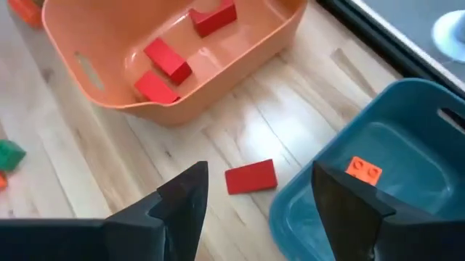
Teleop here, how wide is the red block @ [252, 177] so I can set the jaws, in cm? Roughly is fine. 3 cm.
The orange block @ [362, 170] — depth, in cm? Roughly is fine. 24 cm.
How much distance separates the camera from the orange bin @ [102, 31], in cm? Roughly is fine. 32 cm.
